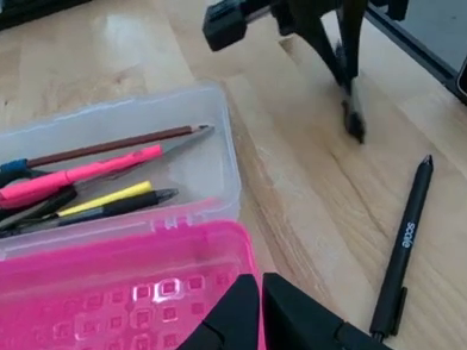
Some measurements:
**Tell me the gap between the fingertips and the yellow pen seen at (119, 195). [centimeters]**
It measures 20.8 centimeters.

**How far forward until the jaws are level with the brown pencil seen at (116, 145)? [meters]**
About 0.243 meters along the axis.

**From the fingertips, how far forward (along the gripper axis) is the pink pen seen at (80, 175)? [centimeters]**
Roughly 20.3 centimeters.

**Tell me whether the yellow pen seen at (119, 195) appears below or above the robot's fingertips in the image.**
The yellow pen seen at (119, 195) appears above the robot's fingertips in the image.

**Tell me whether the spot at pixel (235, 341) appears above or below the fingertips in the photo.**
In the photo, the spot at pixel (235, 341) is below the fingertips.

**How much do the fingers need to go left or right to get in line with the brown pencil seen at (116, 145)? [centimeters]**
10.2 centimeters to the left to line up with the brown pencil seen at (116, 145).

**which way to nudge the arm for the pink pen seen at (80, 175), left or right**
Left, I think.

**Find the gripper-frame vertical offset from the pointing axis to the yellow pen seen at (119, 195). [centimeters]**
For the arm to point straight at the yellow pen seen at (119, 195), its up/down shift in the end effector's frame is 2.9 centimeters down.

